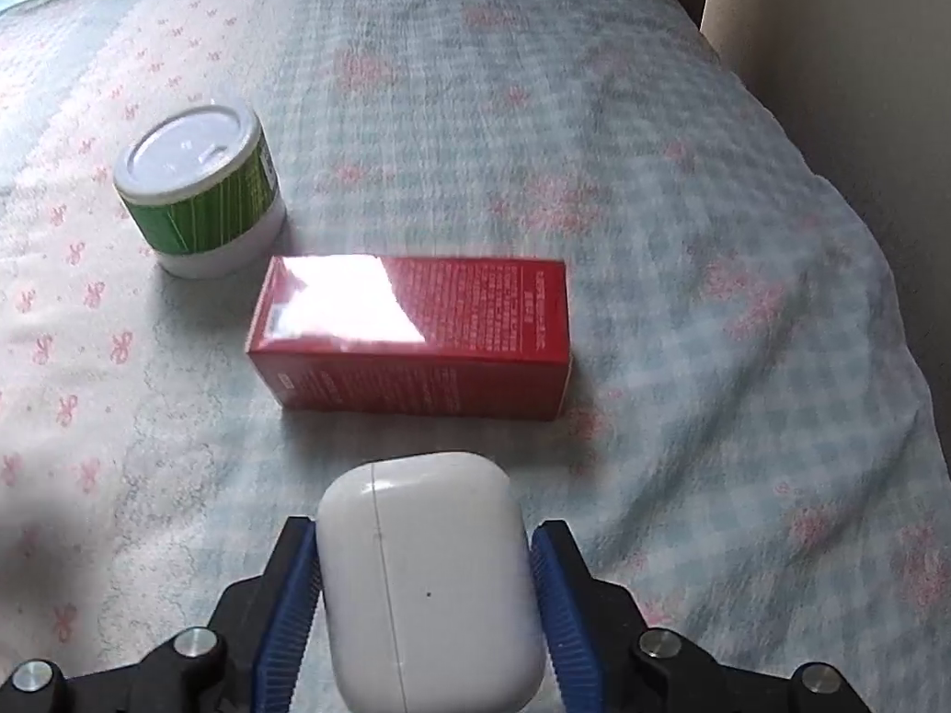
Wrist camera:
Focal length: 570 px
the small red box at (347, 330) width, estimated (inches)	2.1
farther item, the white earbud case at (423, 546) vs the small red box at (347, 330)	small red box
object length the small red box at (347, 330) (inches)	4.0
